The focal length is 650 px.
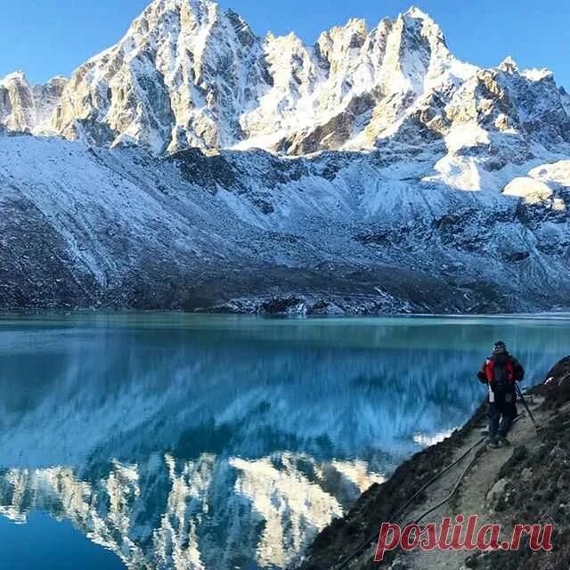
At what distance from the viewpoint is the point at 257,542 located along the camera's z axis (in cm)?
1881

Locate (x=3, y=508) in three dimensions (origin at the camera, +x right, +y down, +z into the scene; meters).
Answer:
(-9.05, 7.19, 20.94)

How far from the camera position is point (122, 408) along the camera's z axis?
37.8 meters

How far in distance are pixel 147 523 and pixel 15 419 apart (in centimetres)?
1616

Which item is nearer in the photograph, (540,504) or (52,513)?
(540,504)

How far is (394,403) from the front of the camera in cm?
4131

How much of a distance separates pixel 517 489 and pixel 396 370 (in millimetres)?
40132

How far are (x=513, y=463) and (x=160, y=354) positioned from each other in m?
48.6

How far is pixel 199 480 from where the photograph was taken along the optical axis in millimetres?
24672

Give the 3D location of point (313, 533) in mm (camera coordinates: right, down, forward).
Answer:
(857, 7374, 19312)

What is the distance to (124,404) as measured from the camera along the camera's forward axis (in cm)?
3881

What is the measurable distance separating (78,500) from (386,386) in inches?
1139

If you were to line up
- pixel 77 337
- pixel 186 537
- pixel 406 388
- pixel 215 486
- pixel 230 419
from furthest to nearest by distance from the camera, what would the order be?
pixel 77 337, pixel 406 388, pixel 230 419, pixel 215 486, pixel 186 537

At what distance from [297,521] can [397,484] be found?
3468mm

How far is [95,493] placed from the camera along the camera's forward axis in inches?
894

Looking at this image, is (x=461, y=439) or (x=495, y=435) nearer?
(x=495, y=435)

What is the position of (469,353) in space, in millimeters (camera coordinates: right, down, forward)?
(19435, 7165, 68562)

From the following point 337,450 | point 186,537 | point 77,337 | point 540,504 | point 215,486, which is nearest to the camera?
point 540,504

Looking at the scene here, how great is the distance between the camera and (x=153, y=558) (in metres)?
17.7

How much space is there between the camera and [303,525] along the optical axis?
20.1 meters

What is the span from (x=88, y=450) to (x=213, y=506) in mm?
9303

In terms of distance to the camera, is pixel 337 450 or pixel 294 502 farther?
pixel 337 450

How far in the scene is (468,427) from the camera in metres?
27.2
